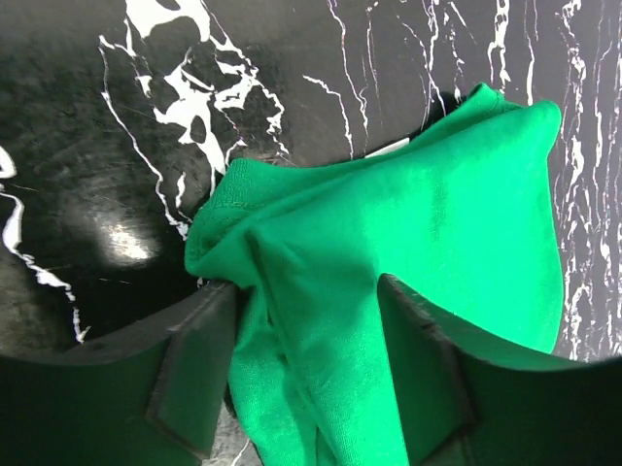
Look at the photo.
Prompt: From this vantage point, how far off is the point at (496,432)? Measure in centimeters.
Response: 6.2 cm

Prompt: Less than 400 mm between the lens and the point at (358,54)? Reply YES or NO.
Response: YES

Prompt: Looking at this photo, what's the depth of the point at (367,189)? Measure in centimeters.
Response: 14.9 cm

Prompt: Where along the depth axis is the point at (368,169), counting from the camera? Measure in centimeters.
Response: 15.7 cm

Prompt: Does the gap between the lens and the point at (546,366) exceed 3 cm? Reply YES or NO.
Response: YES

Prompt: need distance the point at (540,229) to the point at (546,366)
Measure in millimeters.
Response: 203 mm

